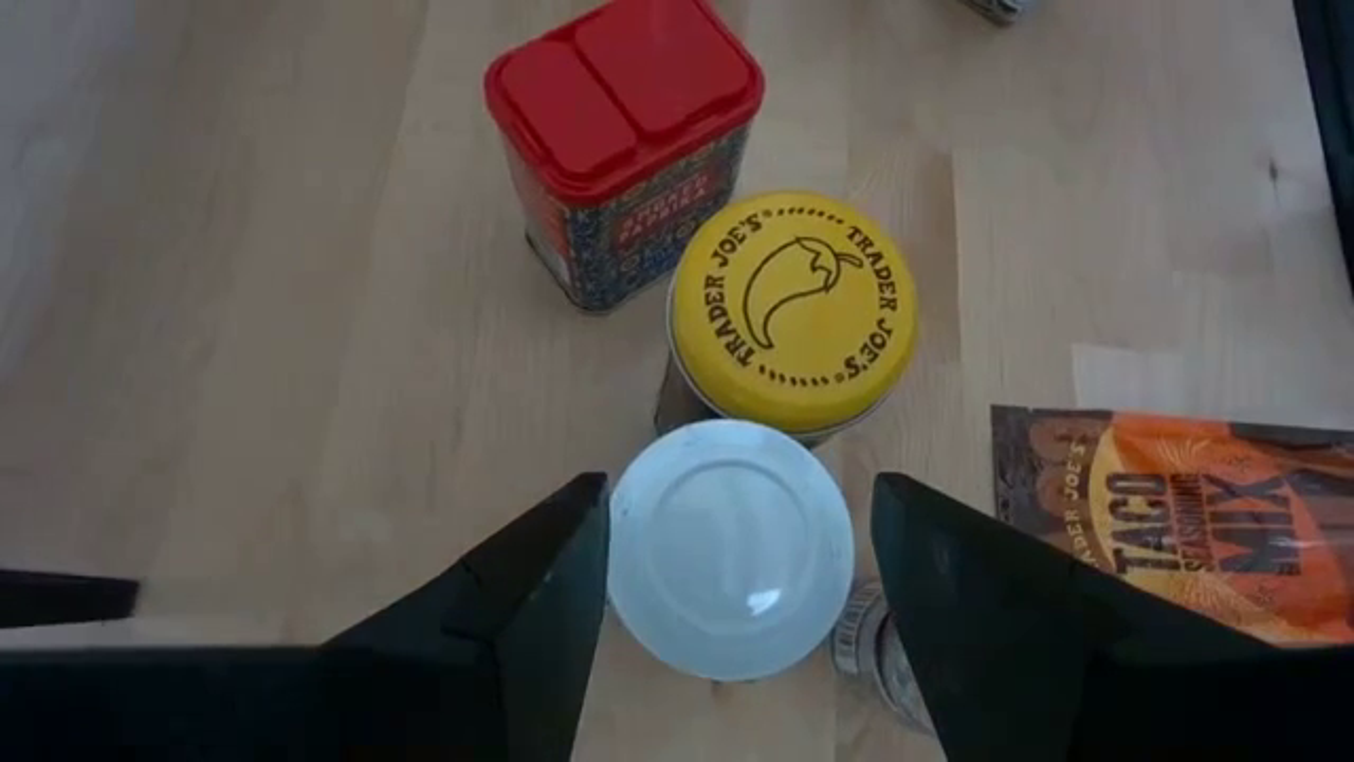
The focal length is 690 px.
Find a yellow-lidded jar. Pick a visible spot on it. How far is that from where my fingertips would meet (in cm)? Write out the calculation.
Where the fingertips would meet: at (745, 507), depth ≈ 11.0 cm
Yellow-lidded jar: at (792, 314), depth ≈ 13.0 cm
Forward = object depth - fingertip depth = 13.0 - 11.0 = 2.0 cm
Right of the fingertips ≈ 1.1 cm
Down from the fingertips ≈ -3.3 cm
Distance = sqrt(forward^2 + right^2 + down^2) = sqrt(2.0^2 + 1.1^2 + (-3.3)^2) = 4.0 cm
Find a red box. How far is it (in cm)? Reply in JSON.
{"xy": [625, 128], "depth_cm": 16.9}
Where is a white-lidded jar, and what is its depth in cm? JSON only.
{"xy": [730, 549], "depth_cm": 11.8}
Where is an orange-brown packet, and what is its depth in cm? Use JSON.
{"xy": [1185, 519], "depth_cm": 22.6}
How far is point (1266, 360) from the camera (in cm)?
25.8
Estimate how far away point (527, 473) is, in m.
0.23
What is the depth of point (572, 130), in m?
0.17
